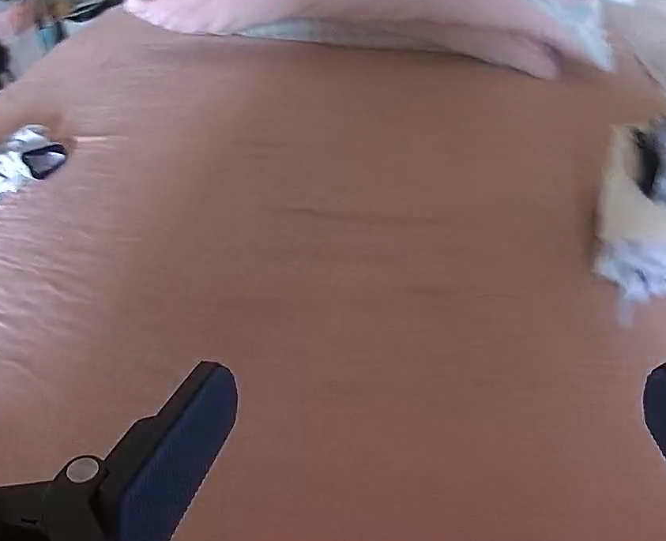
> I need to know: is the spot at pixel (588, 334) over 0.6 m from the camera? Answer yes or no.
No.
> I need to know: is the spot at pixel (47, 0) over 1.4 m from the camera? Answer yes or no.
Yes.
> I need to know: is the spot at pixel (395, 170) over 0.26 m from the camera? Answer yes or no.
Yes.
